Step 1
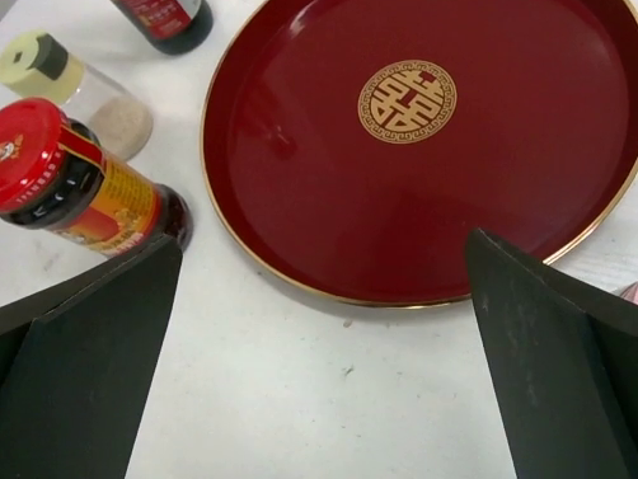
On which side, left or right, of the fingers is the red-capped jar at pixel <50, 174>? left
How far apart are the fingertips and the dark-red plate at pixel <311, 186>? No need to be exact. 0.20 m
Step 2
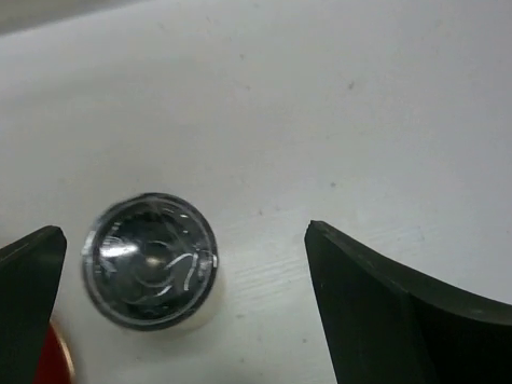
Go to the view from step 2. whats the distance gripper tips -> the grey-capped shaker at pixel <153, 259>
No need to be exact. 0.05 m
